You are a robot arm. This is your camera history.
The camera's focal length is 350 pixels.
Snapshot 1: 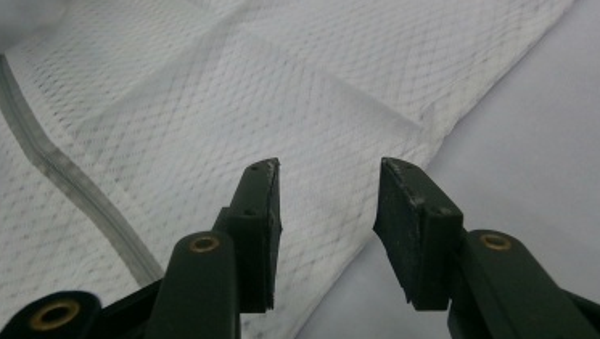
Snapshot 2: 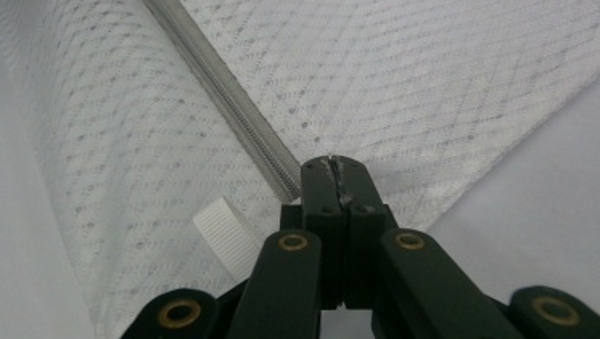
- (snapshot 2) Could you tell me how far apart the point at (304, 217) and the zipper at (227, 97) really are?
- 7.3 cm.
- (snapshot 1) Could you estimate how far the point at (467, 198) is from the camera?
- 13.8 cm.
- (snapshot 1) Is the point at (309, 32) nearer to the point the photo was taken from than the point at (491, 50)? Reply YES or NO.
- NO.
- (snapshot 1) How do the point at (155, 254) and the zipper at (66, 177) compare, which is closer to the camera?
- The point at (155, 254).
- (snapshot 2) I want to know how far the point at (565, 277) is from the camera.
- 9.1 cm.
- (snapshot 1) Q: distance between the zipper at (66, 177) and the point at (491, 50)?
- 22.9 cm.
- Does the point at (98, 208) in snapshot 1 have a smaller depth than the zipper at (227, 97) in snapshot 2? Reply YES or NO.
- NO.
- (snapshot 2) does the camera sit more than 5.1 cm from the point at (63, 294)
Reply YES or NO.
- YES.
